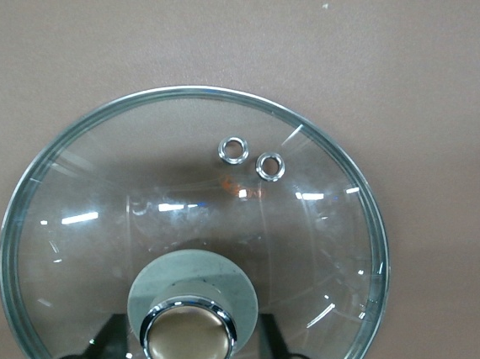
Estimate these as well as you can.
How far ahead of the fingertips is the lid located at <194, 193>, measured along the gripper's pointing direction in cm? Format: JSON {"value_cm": 3.8}
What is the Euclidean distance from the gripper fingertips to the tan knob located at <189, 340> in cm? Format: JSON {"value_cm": 2.0}
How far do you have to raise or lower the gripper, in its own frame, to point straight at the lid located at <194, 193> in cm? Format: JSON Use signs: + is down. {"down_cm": -6.6}
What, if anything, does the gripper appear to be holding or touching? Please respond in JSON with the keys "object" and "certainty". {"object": "possibly the knob of the lid, which lies between the fingers", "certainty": "contact cannot be confirmed from this view"}
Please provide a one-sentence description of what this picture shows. The picture shows a round, transparent lid with a pale green and gold-toned knob and two small metal-rimmed holes, resting on a plain brownish surface, with dark gripper fingers visible at the bottom edge.
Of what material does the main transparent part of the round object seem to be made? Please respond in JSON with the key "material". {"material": "glass"}
